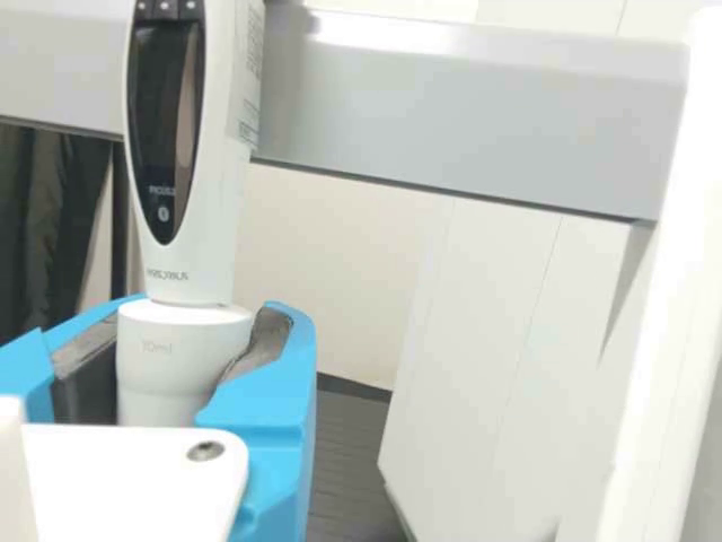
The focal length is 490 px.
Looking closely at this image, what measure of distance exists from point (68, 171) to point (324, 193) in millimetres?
563

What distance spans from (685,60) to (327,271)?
0.884m

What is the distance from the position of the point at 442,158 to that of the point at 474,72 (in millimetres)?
26

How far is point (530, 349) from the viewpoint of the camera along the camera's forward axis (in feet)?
0.958

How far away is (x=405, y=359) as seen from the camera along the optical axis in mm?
453

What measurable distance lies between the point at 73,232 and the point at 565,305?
1119mm

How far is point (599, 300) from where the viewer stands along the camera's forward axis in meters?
0.247

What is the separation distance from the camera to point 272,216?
1.006 m

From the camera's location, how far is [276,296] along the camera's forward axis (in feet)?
3.422

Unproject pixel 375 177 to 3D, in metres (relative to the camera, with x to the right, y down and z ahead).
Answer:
(0.003, -0.030, 0.156)

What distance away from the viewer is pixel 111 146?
1001 millimetres

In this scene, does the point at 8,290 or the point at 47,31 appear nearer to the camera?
the point at 47,31

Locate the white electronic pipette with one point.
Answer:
(217, 215)

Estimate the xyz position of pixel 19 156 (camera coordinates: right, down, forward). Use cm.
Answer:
(-73.6, -24.4, 105.9)

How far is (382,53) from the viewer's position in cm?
15.0

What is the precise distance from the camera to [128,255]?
40.88 inches

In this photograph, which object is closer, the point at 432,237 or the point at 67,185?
the point at 432,237

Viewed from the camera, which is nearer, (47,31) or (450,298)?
(47,31)
